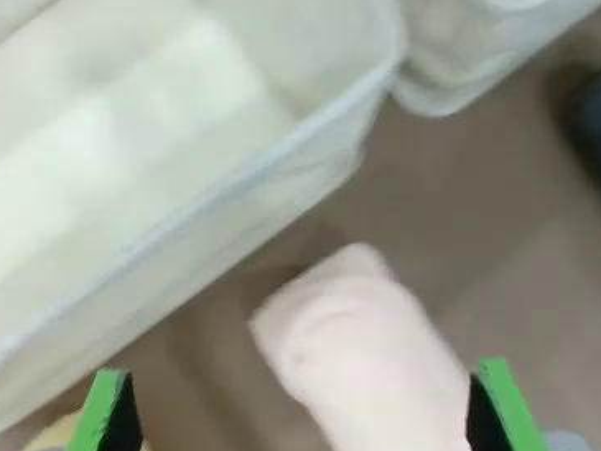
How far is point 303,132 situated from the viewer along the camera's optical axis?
0.205 meters

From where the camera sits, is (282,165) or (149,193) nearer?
(282,165)

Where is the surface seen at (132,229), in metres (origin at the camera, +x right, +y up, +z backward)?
(-0.092, -0.002, -0.320)

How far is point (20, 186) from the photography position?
318 mm

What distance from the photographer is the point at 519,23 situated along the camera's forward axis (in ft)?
0.858

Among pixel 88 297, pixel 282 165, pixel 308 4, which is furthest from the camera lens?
pixel 308 4

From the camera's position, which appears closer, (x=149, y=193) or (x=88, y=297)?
(x=88, y=297)

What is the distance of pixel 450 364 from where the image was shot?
0.271 metres

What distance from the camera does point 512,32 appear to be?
0.878 feet

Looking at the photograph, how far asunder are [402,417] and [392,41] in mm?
156

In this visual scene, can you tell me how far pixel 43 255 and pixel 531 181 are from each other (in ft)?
0.956

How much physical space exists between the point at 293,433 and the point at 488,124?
0.217 metres

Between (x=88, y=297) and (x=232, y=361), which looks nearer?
(x=88, y=297)

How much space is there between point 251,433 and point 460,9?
0.784 feet

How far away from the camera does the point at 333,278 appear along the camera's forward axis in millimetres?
261

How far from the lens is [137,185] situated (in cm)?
32.5

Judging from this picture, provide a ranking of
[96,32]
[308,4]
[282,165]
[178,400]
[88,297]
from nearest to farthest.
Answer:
[88,297] → [282,165] → [308,4] → [178,400] → [96,32]

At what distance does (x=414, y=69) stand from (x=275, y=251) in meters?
0.129

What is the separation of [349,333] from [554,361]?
6.19 inches

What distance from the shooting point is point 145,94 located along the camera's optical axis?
0.335 meters

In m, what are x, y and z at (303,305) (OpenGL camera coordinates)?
(0.001, -0.034, -0.256)

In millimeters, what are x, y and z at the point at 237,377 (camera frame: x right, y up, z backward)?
(-34, -82, -314)

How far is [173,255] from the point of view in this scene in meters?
0.229
